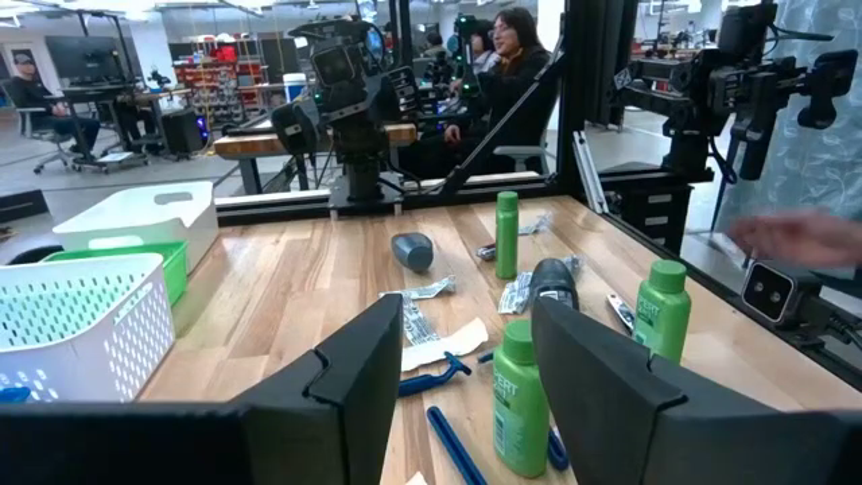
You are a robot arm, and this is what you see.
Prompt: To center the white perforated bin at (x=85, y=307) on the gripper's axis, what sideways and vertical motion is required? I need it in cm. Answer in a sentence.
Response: To line the gripper up with the white perforated bin at (x=85, y=307) in its own frame, it should move 33.5 centimeters left and 13.6 centimeters down.

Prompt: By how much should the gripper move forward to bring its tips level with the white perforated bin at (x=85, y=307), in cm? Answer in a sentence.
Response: Moving straight along its axis, the tool tip reaches the level of the white perforated bin at (x=85, y=307) after 26.0 centimeters.

